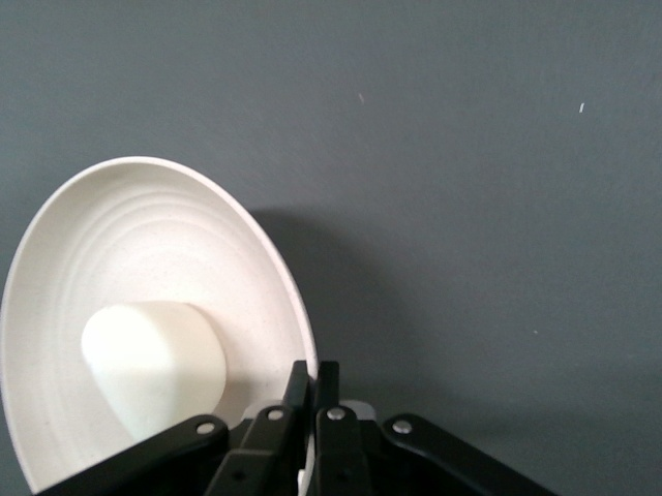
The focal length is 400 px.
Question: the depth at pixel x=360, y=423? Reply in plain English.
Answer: The depth of pixel x=360, y=423 is 4.8 in.

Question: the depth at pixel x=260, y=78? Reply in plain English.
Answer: The depth of pixel x=260, y=78 is 9.4 in.

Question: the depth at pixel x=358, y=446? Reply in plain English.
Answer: The depth of pixel x=358, y=446 is 4.0 in.

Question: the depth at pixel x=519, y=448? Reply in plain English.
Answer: The depth of pixel x=519, y=448 is 7.7 in.

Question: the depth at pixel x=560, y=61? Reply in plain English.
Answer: The depth of pixel x=560, y=61 is 7.6 in.

